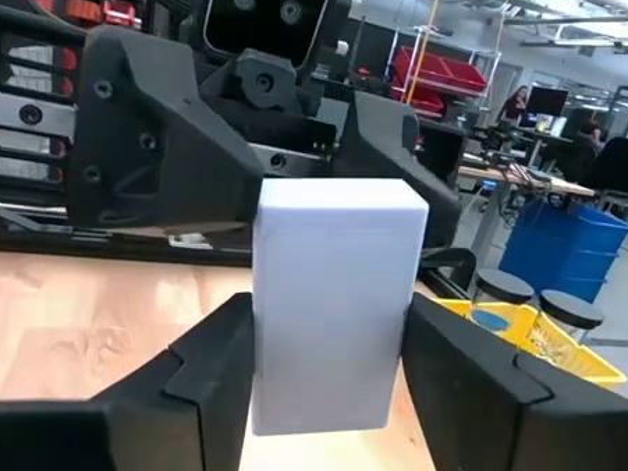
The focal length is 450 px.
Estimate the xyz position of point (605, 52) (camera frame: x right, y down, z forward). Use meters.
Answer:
(2.941, -1.859, 4.728)

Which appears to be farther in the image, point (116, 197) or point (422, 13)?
point (422, 13)

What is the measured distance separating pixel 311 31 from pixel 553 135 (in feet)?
14.558

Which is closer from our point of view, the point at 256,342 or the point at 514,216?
the point at 256,342

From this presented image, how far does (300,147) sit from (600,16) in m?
5.697

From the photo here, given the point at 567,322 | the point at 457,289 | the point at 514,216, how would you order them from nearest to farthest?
the point at 567,322
the point at 457,289
the point at 514,216

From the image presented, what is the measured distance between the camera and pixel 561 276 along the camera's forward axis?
2.684 m

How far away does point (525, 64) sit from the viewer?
15.286 ft

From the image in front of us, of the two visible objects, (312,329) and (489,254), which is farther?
(489,254)

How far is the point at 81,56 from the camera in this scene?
13.3 cm

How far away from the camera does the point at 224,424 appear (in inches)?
2.86

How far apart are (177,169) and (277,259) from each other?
0.037 m

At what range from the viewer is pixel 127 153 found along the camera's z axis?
13.2cm

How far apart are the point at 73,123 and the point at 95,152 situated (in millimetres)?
22

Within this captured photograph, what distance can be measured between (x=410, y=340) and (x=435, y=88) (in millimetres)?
4208

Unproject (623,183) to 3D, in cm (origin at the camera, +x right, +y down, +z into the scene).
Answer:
(254.6, -43.3, 387.6)

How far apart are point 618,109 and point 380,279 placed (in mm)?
5862

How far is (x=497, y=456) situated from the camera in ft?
0.220

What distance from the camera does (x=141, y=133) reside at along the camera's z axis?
0.130 m

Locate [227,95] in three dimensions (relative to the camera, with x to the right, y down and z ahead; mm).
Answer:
(-33, -53, 168)

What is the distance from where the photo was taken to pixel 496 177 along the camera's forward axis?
226.9cm

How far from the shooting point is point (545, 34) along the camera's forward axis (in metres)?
4.616

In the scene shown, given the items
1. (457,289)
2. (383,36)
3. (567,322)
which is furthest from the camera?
(383,36)
